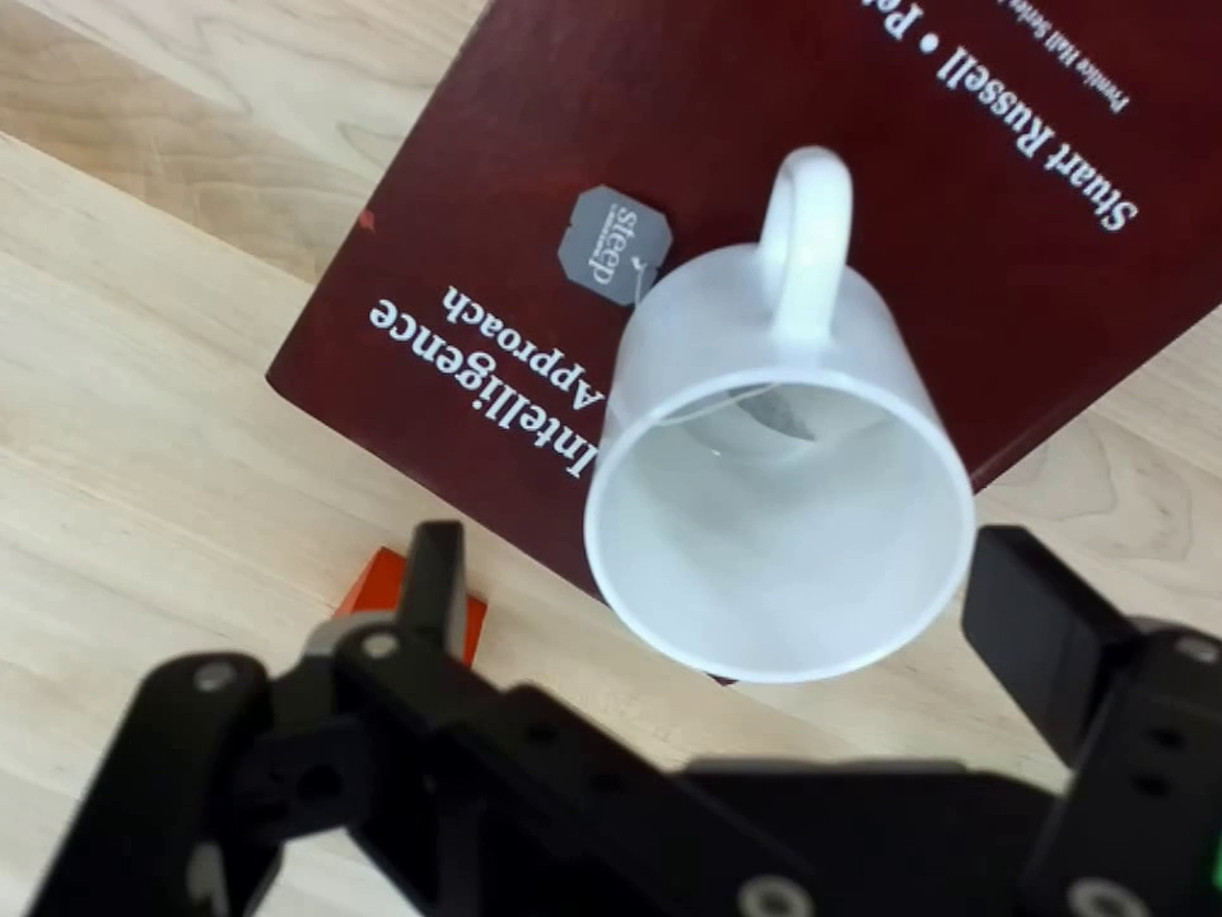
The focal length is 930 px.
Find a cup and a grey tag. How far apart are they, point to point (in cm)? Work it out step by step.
Cup: at (778, 511), depth ≈ 25.1 cm
Grey tag: at (615, 246), depth ≈ 25.5 cm
Offset in the image plane ≈ 8.4 cm
Depth offset = 25.5 − 25.1 = 0.4 cm
Straight-line distance = √(offset in the image plane² + depth offset²) = √(8.4² + 0.4²) = 8.4 cm
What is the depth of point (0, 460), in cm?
37.4
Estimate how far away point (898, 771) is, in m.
0.10
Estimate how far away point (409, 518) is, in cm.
36.3
